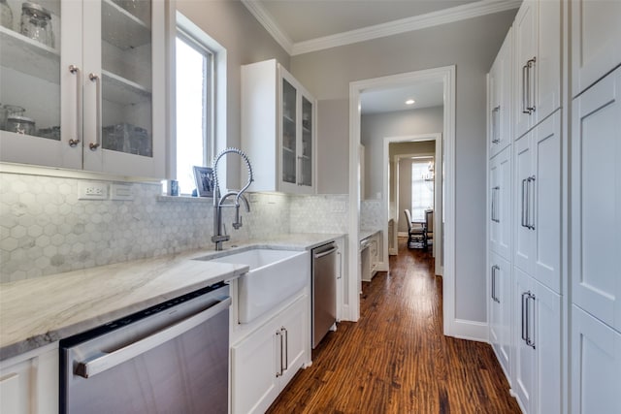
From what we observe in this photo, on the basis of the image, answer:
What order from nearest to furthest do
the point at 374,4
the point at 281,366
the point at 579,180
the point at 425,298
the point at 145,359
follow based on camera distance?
the point at 145,359 < the point at 579,180 < the point at 281,366 < the point at 374,4 < the point at 425,298

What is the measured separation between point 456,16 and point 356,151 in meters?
1.42

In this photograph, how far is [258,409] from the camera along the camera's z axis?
1.44m

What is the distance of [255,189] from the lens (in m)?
2.27

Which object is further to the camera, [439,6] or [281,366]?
[439,6]

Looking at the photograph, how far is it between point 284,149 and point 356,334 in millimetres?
1751

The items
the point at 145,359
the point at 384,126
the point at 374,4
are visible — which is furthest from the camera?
the point at 384,126

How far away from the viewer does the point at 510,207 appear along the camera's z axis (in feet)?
5.84

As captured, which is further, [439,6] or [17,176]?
[439,6]

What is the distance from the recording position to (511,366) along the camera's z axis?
174 centimetres

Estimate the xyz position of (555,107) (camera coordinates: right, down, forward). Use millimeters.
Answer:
(991, -404, 1164)

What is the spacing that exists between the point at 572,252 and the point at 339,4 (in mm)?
2459

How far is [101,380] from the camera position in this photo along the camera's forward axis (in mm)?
727

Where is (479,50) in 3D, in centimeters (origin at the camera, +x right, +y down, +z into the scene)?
(145, -134, 246)

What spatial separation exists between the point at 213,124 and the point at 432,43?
208 centimetres

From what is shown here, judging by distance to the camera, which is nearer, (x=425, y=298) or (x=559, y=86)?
(x=559, y=86)

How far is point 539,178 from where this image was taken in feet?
4.35

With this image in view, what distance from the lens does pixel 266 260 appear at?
206 centimetres

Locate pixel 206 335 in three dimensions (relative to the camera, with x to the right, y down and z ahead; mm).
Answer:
(-384, 476, 1061)

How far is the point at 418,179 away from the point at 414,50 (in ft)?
23.7

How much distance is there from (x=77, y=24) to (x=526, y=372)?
8.13ft

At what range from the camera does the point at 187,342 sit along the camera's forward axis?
0.97m

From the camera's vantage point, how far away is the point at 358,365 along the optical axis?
2.08m
